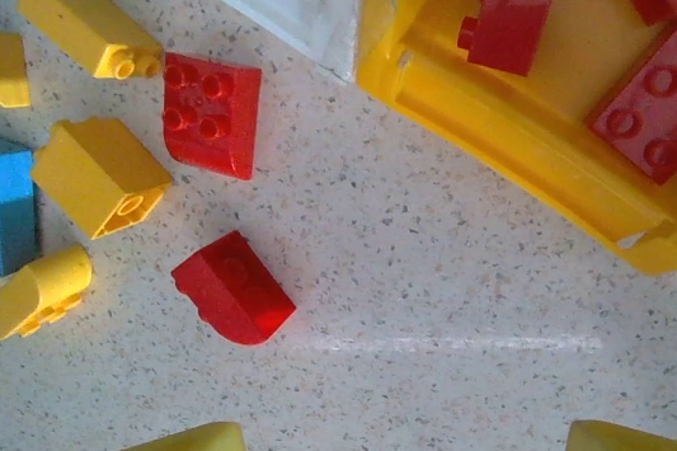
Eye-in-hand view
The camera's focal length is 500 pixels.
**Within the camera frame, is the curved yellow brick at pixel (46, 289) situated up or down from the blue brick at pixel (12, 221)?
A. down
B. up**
A.

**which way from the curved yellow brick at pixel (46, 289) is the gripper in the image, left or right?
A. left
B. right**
B.

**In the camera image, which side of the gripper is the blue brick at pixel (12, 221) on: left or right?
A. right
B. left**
B.

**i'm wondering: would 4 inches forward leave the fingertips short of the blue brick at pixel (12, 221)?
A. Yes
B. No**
A.

